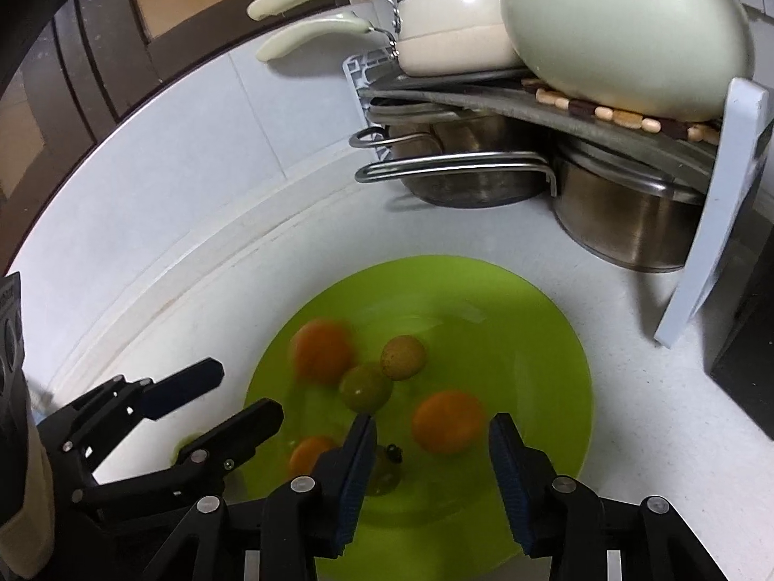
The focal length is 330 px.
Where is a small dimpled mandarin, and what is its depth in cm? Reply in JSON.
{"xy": [449, 419], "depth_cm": 15.6}
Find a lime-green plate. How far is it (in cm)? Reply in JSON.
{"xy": [497, 340], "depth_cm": 20.3}
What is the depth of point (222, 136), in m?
0.281
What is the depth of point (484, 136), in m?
0.240
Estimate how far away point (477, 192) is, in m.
0.289
